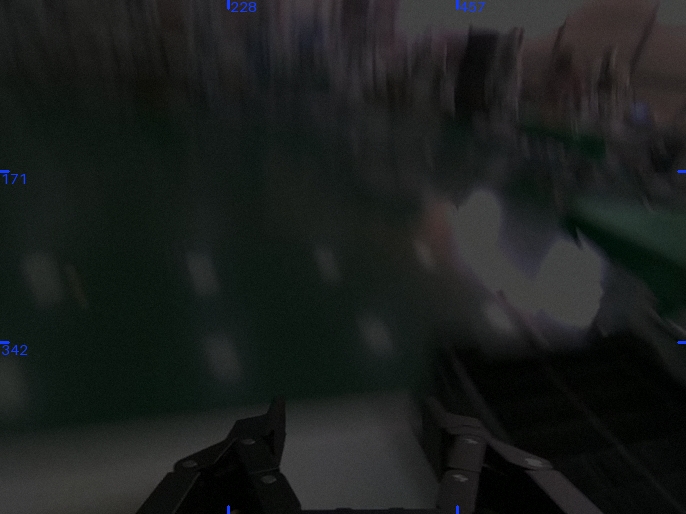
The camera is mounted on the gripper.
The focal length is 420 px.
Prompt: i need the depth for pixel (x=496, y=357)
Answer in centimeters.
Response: Approx. 55.2 centimeters

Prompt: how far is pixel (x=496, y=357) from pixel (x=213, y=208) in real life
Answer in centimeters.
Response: Approx. 258.0 centimeters

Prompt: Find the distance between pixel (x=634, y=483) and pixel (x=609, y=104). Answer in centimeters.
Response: Approx. 602.1 centimeters

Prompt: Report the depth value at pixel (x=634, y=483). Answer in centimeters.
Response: Approx. 43.6 centimeters

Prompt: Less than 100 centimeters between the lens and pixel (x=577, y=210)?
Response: No

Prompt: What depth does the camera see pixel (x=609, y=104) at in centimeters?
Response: Approx. 518.0 centimeters

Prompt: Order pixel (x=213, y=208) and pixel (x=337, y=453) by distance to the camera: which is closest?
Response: Pixel (x=337, y=453)

